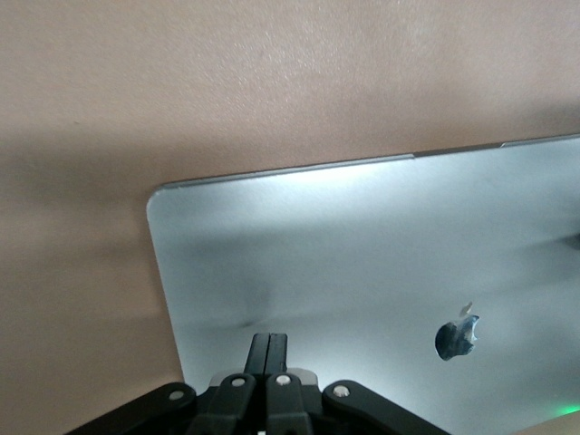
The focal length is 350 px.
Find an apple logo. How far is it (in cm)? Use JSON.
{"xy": [456, 333], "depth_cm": 21.7}
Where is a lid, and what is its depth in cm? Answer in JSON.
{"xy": [362, 246], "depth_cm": 18.2}
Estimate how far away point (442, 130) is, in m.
0.18
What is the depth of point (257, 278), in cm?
17.3
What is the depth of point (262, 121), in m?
0.16
